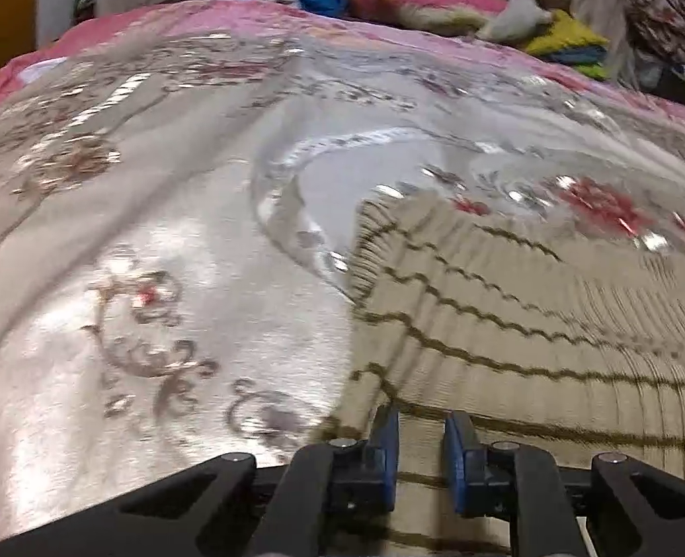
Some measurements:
**Question:** Depth of the shiny silver-grey bedspread at (x=145, y=216) from the viewer?
**Answer:** 28.3 centimetres

**Question:** The spot at (x=385, y=83) or the spot at (x=497, y=26): which one is farther away from the camera?
**Answer:** the spot at (x=497, y=26)

**Question:** Based on this photo, what's the distance between the shiny silver-grey bedspread at (x=145, y=216) and the spot at (x=385, y=83)?
**Answer:** 38.5 centimetres

